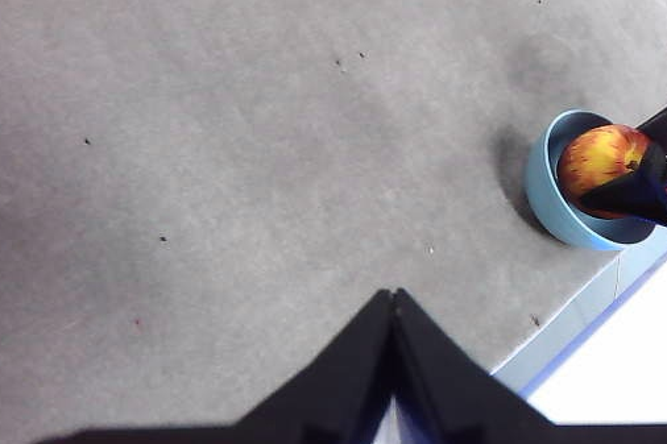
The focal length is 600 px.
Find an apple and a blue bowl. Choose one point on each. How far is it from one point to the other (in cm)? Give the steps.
Apple: pixel (605, 153), depth ≈ 46.5 cm
Blue bowl: pixel (570, 225), depth ≈ 46.0 cm
Offset across the image ≈ 6.3 cm
Depth offset = 46.5 − 46.0 = 0.5 cm
Total distance = √(offset across the image² + depth offset²) = √(6.3² + 0.5²) = 6.3 cm
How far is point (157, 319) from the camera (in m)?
0.33
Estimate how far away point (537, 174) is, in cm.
47.3
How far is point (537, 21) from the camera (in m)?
0.61
